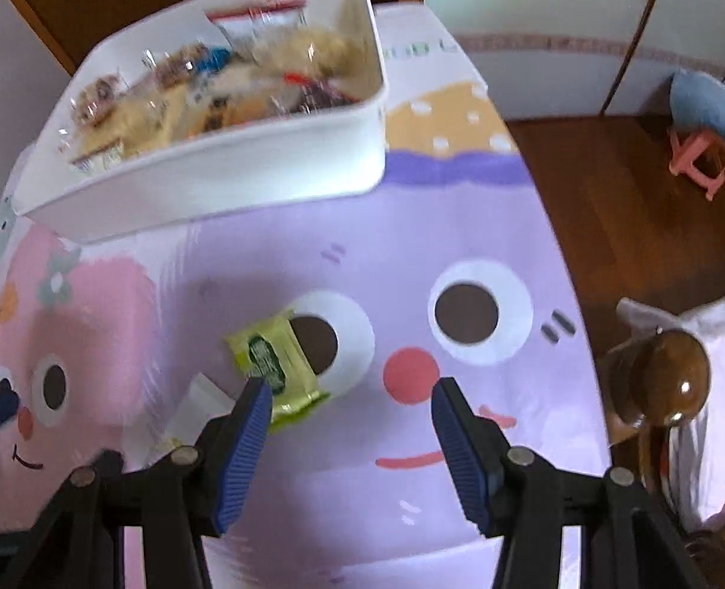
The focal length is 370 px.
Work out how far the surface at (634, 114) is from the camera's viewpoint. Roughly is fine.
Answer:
approx. 104 centimetres
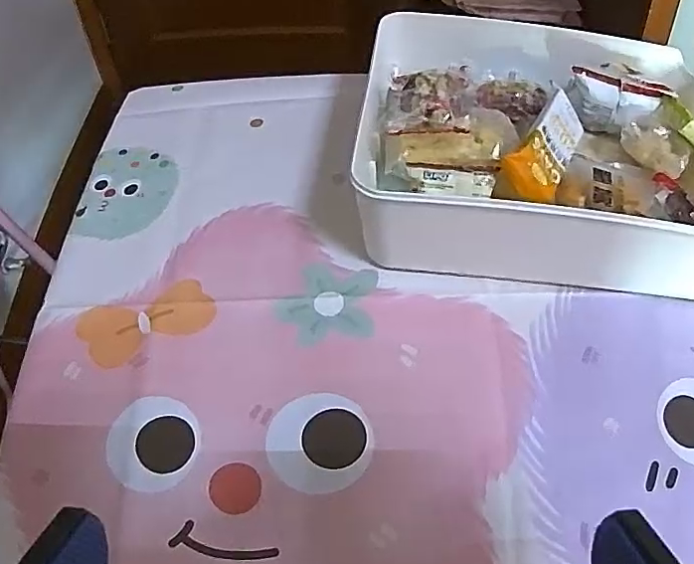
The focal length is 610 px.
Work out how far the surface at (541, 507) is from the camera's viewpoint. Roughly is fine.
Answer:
approx. 35 centimetres
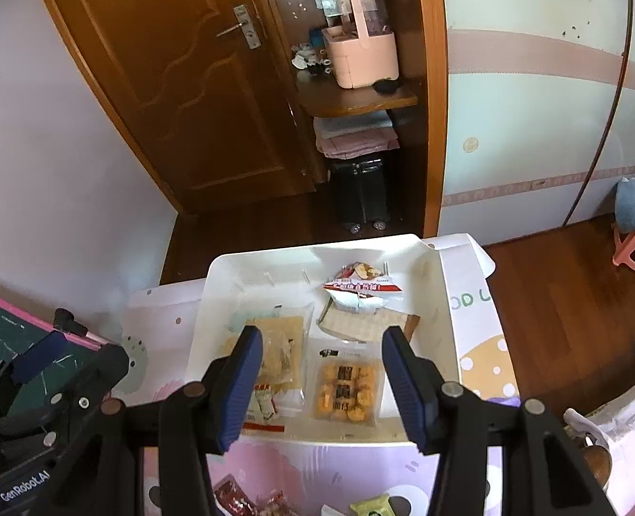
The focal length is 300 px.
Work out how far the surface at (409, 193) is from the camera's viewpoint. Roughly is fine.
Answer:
approx. 101 centimetres
